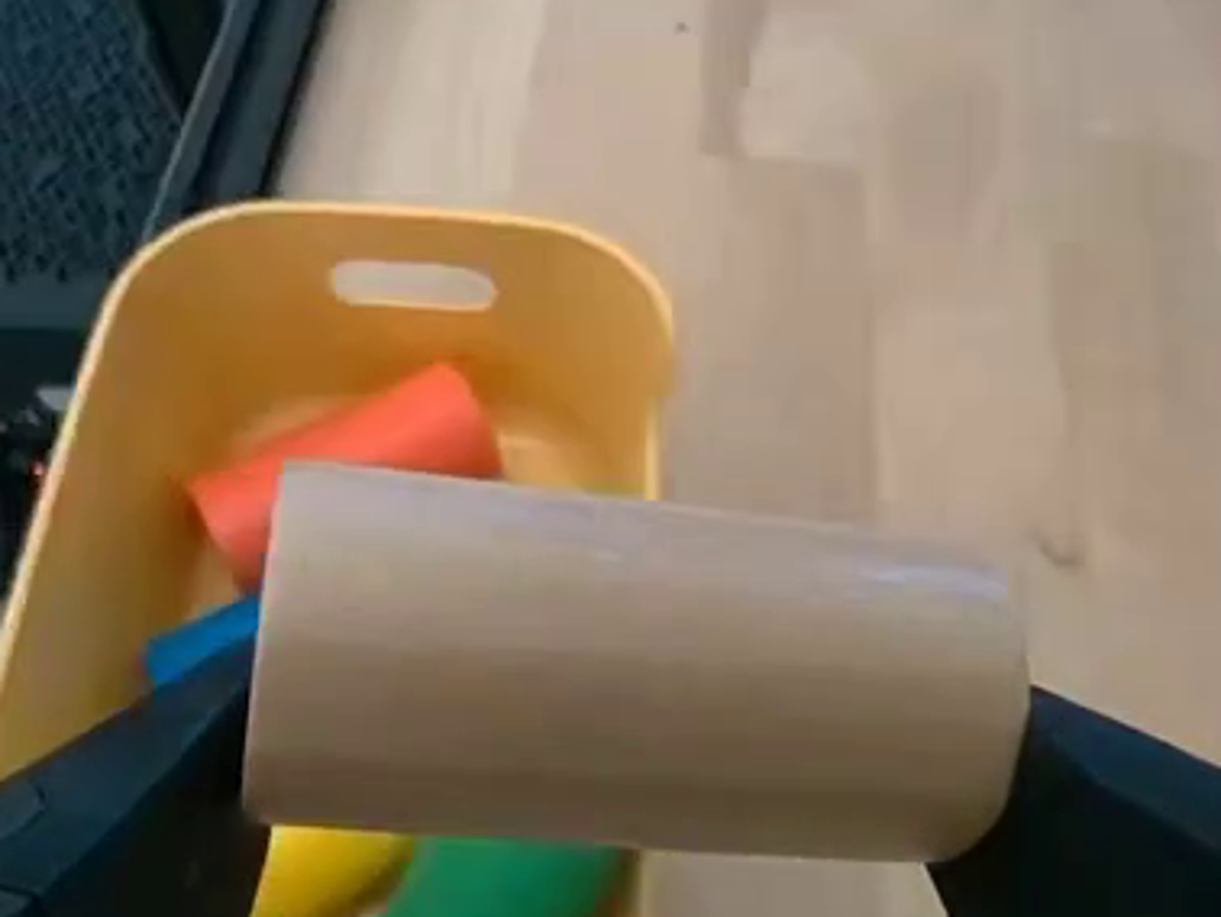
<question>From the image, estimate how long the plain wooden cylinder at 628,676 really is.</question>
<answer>6.2cm.</answer>
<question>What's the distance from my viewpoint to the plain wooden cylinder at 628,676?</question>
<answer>7.9cm.</answer>
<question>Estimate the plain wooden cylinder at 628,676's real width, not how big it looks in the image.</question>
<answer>2.8cm.</answer>
